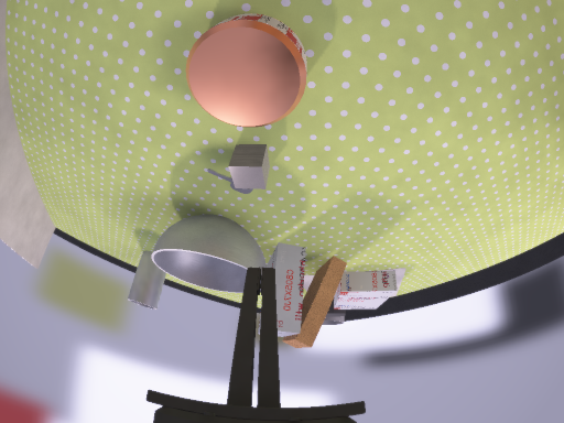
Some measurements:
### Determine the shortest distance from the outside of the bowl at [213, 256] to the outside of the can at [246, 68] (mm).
152

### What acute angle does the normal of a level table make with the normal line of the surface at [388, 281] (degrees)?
90

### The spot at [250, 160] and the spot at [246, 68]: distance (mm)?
96

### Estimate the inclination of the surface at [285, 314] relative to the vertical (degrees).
0

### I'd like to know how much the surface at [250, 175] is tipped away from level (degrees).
0

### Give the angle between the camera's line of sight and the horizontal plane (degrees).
34

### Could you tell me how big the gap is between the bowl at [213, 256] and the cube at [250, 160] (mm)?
77

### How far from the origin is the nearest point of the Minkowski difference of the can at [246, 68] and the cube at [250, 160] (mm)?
43

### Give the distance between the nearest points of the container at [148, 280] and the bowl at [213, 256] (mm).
168

